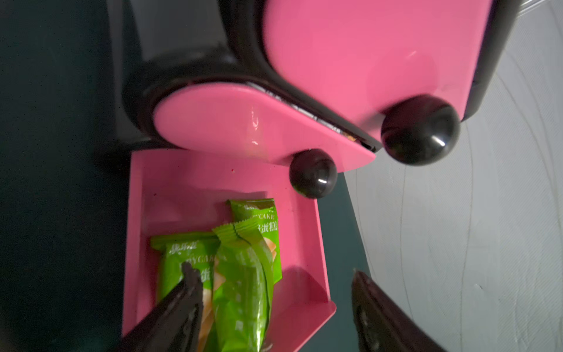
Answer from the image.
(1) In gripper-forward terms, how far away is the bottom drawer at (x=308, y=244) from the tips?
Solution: 3.6 inches
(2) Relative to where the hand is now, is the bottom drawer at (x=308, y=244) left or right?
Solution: right
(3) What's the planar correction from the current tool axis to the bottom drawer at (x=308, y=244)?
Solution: right: 1.2 inches, down: 2.9 inches
